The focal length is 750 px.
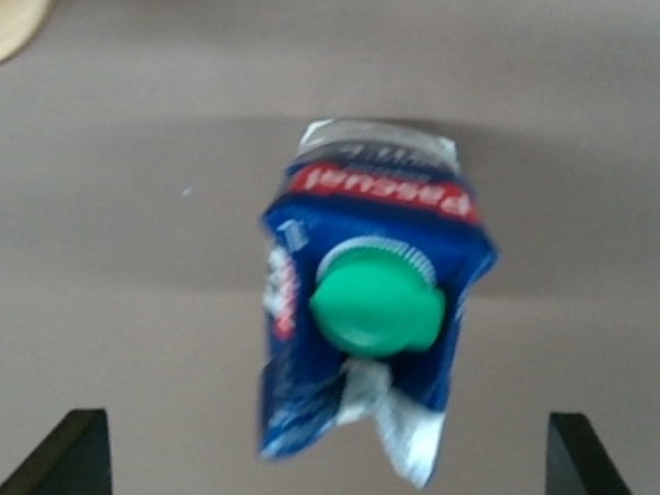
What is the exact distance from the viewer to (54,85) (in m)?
0.384

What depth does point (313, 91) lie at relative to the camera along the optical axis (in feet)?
1.239

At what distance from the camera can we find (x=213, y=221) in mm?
403

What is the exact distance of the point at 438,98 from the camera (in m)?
0.375

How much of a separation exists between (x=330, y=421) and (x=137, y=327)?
235 mm

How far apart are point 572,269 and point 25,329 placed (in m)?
0.304

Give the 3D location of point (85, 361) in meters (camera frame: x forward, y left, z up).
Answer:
(0.434, 0.137, -0.063)

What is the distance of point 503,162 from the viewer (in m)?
0.384

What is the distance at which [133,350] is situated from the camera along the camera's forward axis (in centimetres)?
43.0

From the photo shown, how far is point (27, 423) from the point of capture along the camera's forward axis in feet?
1.473

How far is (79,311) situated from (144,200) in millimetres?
76

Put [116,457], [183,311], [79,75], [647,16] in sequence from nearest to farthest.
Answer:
[647,16] → [79,75] → [183,311] → [116,457]

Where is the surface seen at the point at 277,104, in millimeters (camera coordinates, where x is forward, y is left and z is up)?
(381, 27, 74)

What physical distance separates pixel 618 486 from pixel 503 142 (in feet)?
0.915

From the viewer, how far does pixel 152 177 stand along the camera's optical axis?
1.304ft

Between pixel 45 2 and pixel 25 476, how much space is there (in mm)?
296

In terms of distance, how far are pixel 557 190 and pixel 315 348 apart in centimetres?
21.9

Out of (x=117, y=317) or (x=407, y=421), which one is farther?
(x=117, y=317)

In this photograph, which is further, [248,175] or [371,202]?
[248,175]

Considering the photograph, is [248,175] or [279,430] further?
[248,175]

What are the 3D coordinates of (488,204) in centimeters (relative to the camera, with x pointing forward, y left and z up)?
(39.2, -8.4, 2.3)

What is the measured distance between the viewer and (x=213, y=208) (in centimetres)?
40.1

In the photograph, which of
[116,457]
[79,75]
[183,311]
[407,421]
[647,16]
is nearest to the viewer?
[407,421]
